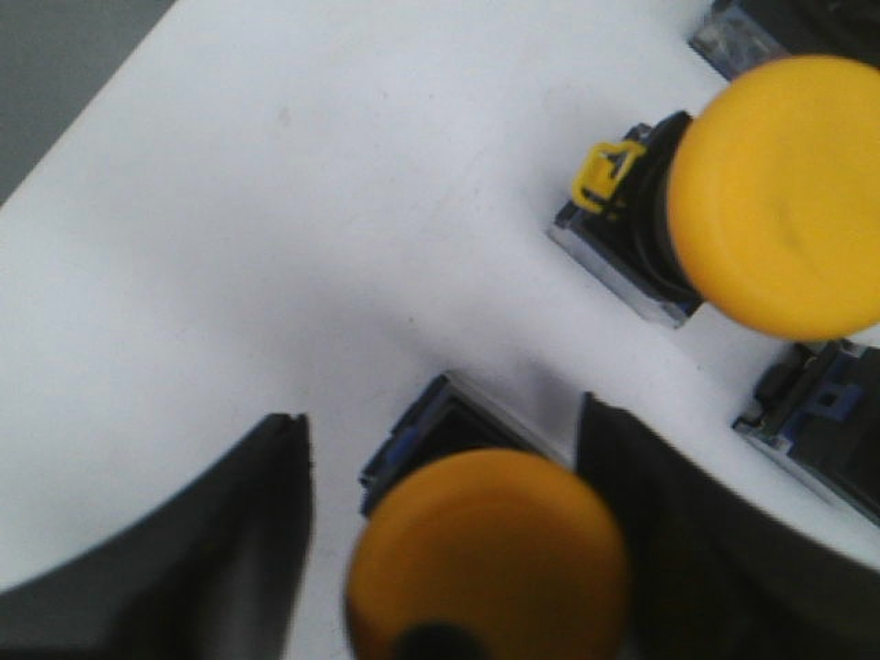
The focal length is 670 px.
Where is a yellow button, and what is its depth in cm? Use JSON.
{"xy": [774, 209], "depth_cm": 9.0}
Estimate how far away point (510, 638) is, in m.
0.09
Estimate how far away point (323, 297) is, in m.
0.16
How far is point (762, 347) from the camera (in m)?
0.17
